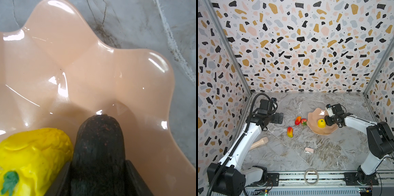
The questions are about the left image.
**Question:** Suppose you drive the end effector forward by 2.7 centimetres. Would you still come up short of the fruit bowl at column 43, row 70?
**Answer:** Yep

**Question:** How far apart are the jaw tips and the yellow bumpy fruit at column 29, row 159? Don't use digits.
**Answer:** Five centimetres

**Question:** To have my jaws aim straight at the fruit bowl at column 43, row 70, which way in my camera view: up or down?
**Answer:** Up

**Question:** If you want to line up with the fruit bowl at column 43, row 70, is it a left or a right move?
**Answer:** Left

